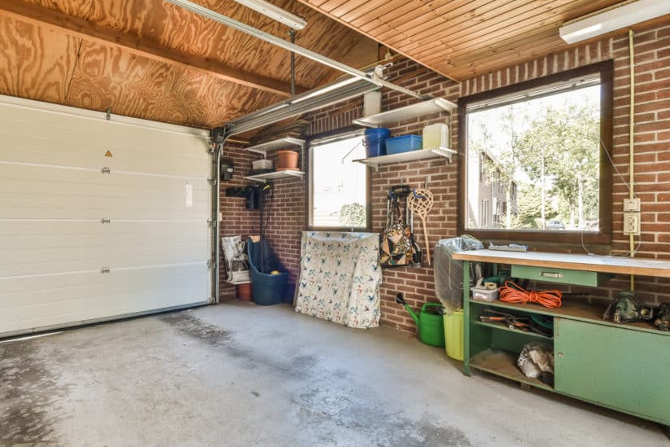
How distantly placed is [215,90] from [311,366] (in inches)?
141

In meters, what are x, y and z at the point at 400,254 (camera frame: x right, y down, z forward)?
(0.76, 0.36, 4.55)

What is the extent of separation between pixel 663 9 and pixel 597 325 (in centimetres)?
213

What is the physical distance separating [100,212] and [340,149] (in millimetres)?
3333

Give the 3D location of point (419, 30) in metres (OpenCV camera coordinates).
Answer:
(0.66, -1.53, 3.07)

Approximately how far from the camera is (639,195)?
3091 millimetres

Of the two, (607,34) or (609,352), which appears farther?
(607,34)

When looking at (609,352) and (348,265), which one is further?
(348,265)

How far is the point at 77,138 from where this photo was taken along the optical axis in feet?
14.9

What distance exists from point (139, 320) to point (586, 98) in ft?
18.1

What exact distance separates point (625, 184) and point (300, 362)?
3.08 metres

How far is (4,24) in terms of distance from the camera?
3.24m

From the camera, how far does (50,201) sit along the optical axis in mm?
4352

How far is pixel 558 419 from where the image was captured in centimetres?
266

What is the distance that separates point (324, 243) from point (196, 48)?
114 inches

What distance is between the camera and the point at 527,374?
3.11 metres

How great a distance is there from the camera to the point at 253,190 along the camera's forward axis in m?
6.38

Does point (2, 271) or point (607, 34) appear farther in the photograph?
point (2, 271)

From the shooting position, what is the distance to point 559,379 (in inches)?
111

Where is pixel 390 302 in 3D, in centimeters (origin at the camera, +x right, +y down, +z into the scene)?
(67, 97, 477)

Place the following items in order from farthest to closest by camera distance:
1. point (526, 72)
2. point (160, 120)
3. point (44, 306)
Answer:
point (160, 120) → point (44, 306) → point (526, 72)

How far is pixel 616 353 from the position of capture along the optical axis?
2597 mm

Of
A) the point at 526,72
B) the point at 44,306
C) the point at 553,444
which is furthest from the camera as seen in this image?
the point at 44,306
